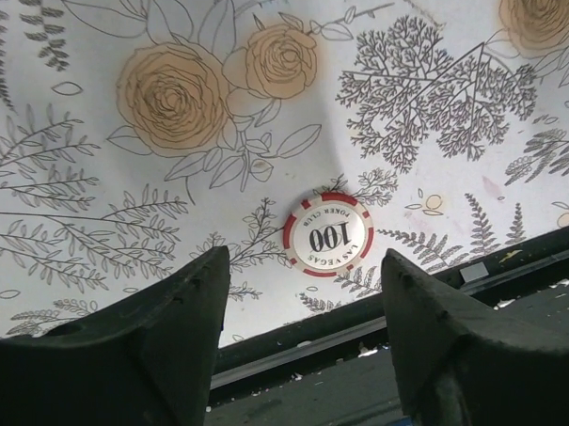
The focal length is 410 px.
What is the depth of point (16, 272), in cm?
16.2
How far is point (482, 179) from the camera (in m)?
0.182
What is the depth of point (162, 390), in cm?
7.9
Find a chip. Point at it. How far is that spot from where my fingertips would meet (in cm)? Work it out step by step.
Where the fingertips would meet: pixel (302, 255), depth ≈ 14.9 cm
Chip: pixel (327, 240), depth ≈ 18.0 cm
Ahead = object depth − fingertip depth = 18.0 − 14.9 = 3.1 cm
Right of the fingertips ≈ 1.1 cm
Down from the fingertips ≈ -0.3 cm
Distance = √(ahead² + right² + down²) = √(3.1² + 1.1² + (-0.3)²) = 3.3 cm
